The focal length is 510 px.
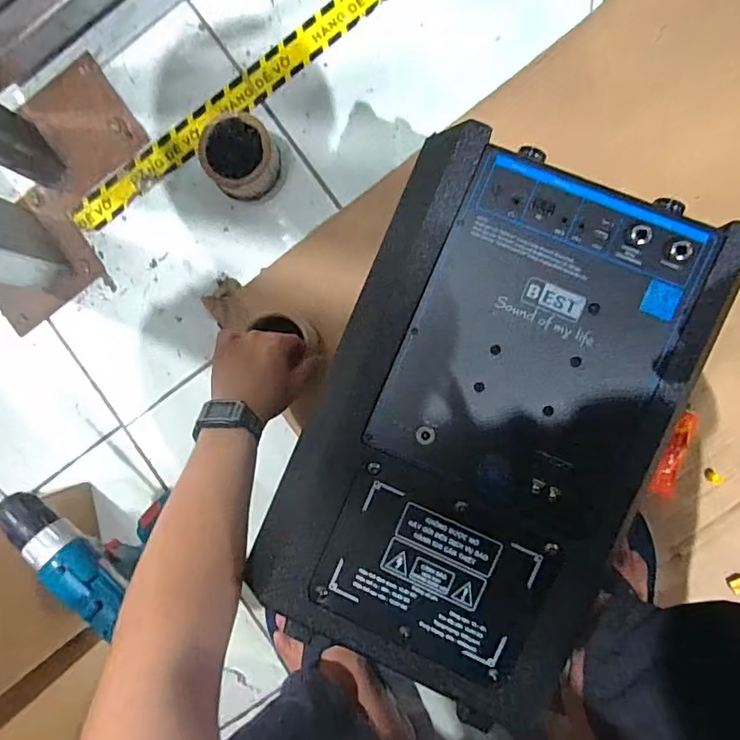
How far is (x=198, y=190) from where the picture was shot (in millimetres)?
660

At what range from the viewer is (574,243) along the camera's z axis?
0.32m

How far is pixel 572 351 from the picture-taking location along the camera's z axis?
318 mm

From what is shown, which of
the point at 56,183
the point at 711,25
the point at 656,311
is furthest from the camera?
the point at 56,183

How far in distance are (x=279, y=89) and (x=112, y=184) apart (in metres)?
0.25

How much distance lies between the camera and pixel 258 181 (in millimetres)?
617

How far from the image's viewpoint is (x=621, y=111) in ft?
2.02

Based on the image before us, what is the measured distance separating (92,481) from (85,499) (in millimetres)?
25

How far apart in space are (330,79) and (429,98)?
0.13 meters

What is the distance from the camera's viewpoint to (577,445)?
320mm

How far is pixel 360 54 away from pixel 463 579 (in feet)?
2.04

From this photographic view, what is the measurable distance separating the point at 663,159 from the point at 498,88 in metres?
0.22

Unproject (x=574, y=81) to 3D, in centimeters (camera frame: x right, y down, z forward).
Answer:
(24.6, -34.8, 61.3)

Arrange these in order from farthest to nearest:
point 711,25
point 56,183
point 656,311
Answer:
point 56,183
point 711,25
point 656,311

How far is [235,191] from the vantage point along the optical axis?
61.3 centimetres

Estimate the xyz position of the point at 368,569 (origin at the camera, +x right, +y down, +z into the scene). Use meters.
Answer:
(-0.001, 0.132, 0.336)

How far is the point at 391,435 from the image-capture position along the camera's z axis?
13.07 inches

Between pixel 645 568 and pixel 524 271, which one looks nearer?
pixel 524 271

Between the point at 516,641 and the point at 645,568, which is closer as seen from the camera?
the point at 516,641

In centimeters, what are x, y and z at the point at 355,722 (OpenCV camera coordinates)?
(-1.6, 37.1, 53.4)

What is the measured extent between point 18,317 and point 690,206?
0.86 meters

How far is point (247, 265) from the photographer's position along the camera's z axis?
65.9 centimetres

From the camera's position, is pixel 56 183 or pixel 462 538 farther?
pixel 56 183
